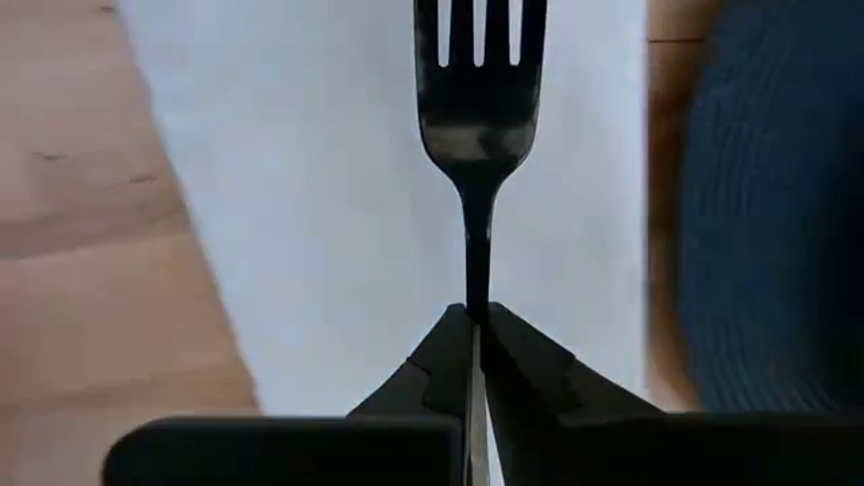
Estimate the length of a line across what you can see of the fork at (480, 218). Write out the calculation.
Actual size ≈ 5.3 cm
Edge pixels: (480, 64), (480, 323)
Size in the image = 323 − 64 = 259 px
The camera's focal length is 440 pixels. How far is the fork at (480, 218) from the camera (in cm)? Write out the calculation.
Depth = focal length × actual size / size in the image = 440 × 5.3 / 259 = 9.0 cm
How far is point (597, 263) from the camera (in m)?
0.152
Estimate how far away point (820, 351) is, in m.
0.173
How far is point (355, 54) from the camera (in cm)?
12.0
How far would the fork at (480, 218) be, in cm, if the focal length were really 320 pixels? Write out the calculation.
Depth = focal length × actual size / size in the image = 320 × 5.3 / 259 = 6.5 cm
